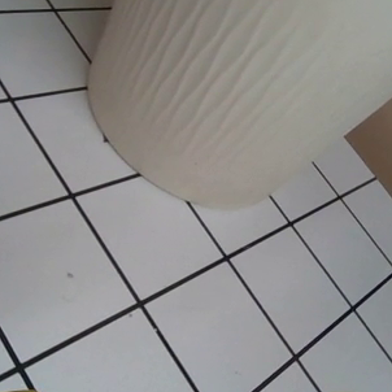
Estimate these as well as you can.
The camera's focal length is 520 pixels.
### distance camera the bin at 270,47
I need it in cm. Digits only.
32.5

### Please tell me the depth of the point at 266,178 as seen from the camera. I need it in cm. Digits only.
42.8

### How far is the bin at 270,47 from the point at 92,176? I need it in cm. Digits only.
17.7

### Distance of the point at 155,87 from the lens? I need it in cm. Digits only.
38.0

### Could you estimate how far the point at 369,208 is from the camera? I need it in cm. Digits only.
59.9

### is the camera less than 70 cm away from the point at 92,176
yes

